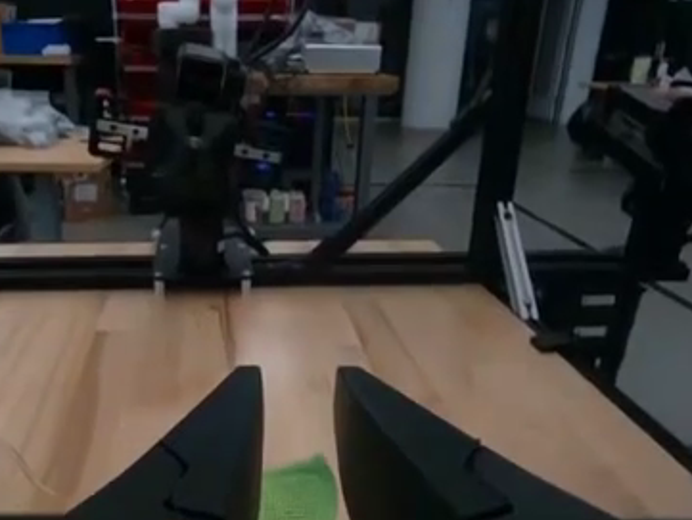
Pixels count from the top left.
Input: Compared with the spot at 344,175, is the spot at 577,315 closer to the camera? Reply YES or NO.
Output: YES
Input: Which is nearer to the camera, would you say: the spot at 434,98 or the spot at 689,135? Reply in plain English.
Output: The spot at 689,135, I think.
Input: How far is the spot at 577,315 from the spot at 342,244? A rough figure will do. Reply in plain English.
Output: roughly 34cm
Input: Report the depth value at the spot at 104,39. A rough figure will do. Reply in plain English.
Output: 386cm or so.
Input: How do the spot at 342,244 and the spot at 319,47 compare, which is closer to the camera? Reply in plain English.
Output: The spot at 342,244 is nearer the lens.
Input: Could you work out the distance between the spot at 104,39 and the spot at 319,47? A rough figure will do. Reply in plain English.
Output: It's about 216cm.
